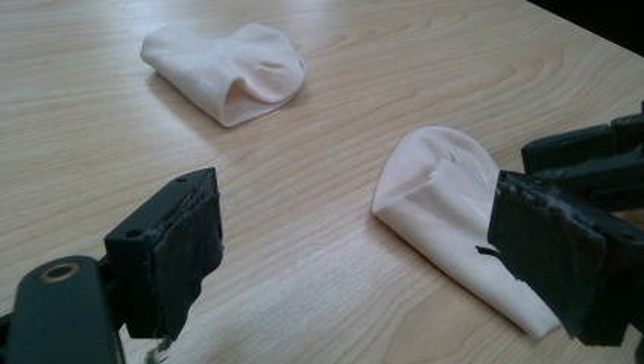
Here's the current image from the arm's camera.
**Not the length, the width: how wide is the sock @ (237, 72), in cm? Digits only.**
8.7

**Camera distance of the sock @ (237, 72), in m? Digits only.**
0.191

